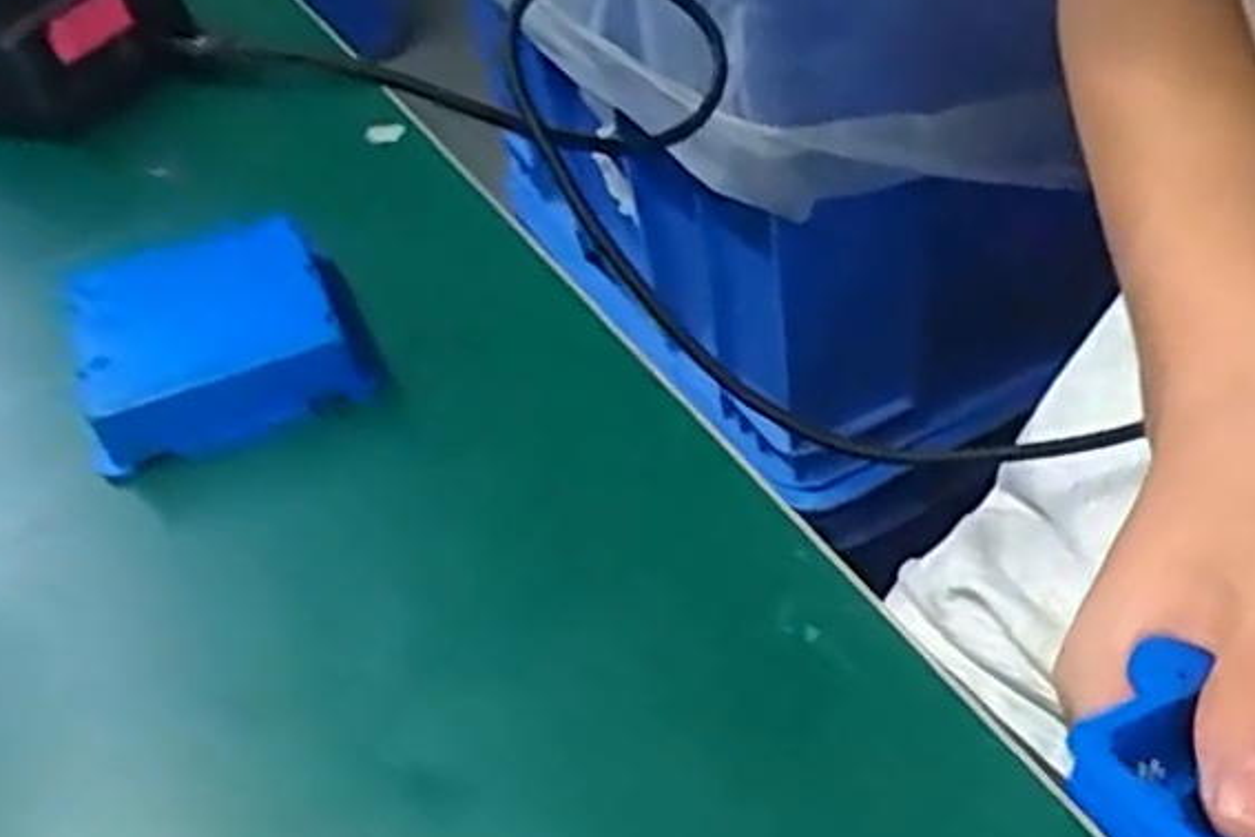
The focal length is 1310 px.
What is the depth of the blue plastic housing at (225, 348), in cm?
32.1
